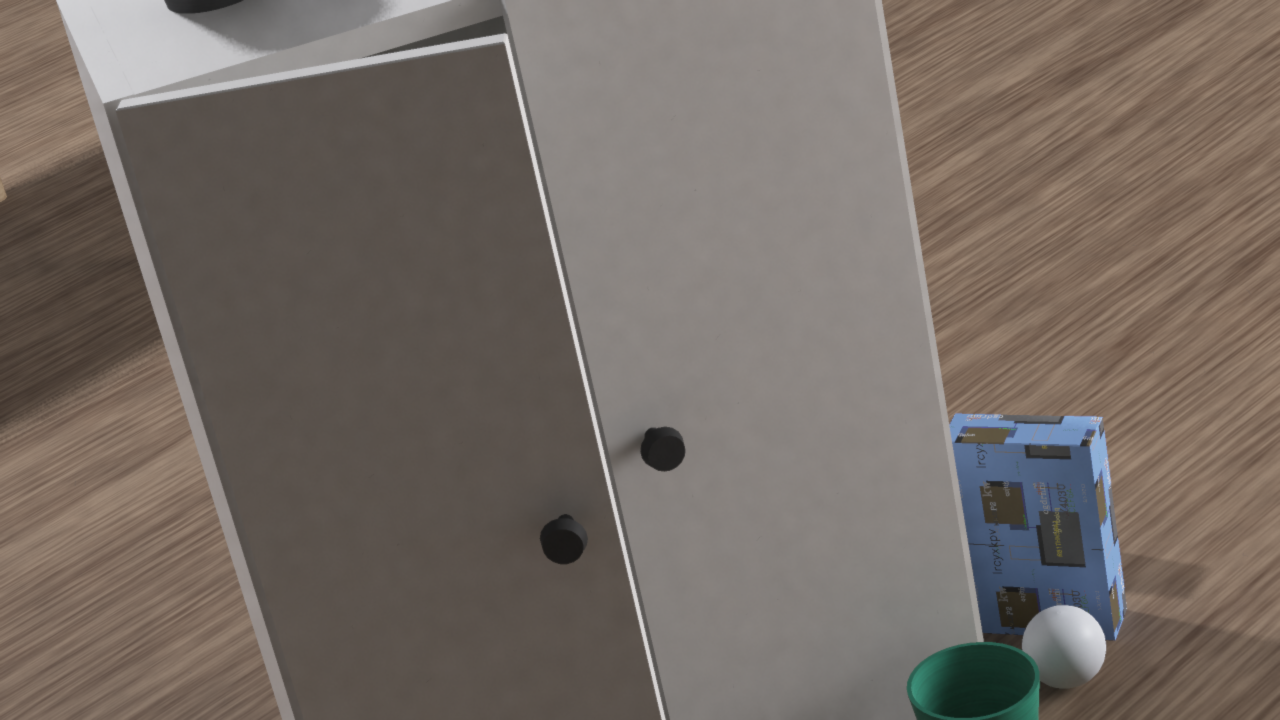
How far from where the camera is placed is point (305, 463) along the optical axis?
4.934 feet

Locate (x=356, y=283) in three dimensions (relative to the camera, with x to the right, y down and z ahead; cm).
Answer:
(-15.8, -4.3, 144.8)

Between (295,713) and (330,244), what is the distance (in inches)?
12.97

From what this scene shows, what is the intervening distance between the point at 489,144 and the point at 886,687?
52.1cm

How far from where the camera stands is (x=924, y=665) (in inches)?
66.29

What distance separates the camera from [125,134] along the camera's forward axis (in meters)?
1.410

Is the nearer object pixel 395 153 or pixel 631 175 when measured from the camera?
pixel 395 153

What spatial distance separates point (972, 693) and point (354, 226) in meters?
0.548

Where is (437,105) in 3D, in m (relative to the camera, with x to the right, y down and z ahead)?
(-0.109, -0.137, 1.397)

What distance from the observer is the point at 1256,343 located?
2.146 metres

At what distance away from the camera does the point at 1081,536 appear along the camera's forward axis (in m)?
1.784

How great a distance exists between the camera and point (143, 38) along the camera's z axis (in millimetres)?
1502

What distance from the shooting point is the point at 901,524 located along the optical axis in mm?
1674

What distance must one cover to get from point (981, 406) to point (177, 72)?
909 mm

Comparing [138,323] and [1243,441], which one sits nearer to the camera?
[1243,441]

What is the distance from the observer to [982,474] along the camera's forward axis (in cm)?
178.8

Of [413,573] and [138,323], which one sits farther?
[138,323]

